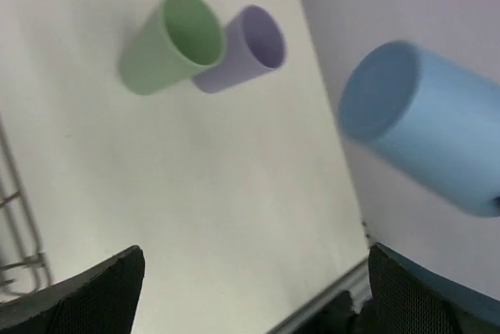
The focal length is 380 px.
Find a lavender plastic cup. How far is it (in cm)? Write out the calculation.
Location: (256, 26)
Edges: (207, 92), (275, 23)
Apparent size = sqrt((275 - 207)**2 + (92 - 23)**2) = 97 px
Physical size ~ 13.7 cm
Distance = focal length * physical size / apparent size = 380 * 13.7 / 97 = 53.7 cm
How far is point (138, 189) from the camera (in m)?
0.475
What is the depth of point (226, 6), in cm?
63.8
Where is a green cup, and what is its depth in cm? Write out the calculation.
Location: (194, 26)
Edges: (119, 65), (216, 17)
Apparent size = sqrt((216 - 119)**2 + (65 - 17)**2) = 108 px
Physical size ~ 13.3 cm
Distance = focal length * physical size / apparent size = 380 * 13.3 / 108 = 46.8 cm
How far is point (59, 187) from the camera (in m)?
0.410
